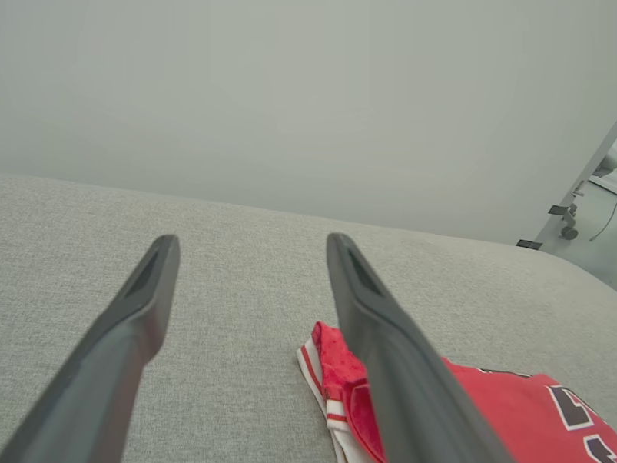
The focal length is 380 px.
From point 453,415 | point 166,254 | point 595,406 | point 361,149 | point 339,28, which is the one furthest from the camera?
point 361,149

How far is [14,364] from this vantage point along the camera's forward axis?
0.198 meters

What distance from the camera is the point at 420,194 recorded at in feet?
2.616

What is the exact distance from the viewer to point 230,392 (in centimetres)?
23.8

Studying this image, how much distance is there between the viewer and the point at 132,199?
406 mm

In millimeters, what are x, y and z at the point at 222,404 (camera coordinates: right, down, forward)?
(-53, 108, 230)

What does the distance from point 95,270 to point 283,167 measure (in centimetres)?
46.7

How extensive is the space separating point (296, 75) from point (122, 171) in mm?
352

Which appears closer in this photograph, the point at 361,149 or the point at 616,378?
the point at 616,378

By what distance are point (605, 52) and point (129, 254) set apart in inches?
33.14

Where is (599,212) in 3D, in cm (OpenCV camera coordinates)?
(175.1, -11.8, 256.3)

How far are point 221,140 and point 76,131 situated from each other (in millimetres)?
255

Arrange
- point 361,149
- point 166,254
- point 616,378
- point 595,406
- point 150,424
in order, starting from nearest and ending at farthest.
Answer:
point 166,254, point 150,424, point 595,406, point 616,378, point 361,149

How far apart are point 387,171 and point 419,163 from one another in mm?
60

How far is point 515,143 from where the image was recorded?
0.778 m

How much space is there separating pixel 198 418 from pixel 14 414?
102 mm

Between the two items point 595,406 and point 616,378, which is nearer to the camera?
point 595,406

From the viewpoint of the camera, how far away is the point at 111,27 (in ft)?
1.703

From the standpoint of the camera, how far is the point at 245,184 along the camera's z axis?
70.8cm

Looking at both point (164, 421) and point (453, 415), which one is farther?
point (164, 421)

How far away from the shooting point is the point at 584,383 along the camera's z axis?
0.381m

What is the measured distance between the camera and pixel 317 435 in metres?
0.237

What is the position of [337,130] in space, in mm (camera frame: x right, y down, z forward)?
(52, -182, 689)
